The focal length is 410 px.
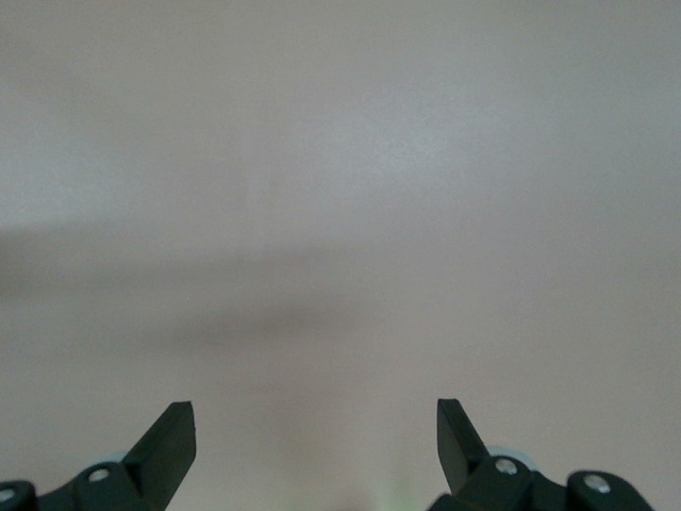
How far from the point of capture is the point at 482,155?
607mm

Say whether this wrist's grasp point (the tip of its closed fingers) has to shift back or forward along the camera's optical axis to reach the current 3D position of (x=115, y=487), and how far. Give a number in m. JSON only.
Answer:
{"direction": "back", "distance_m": 0.063}

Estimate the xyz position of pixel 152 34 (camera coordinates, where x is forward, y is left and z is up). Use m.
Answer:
(0.583, 0.273, 0.318)

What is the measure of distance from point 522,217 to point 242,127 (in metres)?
0.442

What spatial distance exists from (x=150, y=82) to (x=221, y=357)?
431 mm

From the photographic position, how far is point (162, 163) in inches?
24.18

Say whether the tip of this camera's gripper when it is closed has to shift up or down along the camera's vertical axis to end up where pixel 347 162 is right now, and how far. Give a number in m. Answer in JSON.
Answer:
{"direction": "up", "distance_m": 0.201}

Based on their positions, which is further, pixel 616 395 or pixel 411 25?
pixel 616 395

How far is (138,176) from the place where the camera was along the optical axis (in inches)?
24.33

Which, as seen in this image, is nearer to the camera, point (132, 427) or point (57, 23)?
point (57, 23)

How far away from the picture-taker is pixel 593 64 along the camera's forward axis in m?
0.581

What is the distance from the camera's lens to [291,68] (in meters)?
0.590

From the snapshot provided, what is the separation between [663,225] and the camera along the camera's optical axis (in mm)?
618

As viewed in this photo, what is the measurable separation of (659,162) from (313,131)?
51.3 centimetres

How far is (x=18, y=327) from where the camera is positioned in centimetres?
66.2

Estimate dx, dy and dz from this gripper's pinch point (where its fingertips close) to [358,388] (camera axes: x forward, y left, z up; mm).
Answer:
(508, -35, -154)

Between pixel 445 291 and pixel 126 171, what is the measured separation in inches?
20.47

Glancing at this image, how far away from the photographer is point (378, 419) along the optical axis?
26.85 inches

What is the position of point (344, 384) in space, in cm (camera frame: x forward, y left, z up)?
(67.2, -0.2, -20.8)

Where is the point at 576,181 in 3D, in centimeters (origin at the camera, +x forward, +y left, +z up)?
(61.0, -34.8, 11.3)

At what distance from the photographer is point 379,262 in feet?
2.092

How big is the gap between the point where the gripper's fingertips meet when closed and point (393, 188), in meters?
0.490

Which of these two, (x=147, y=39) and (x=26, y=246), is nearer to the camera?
(x=147, y=39)

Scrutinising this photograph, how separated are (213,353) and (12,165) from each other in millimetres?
418

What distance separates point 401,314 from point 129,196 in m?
0.457
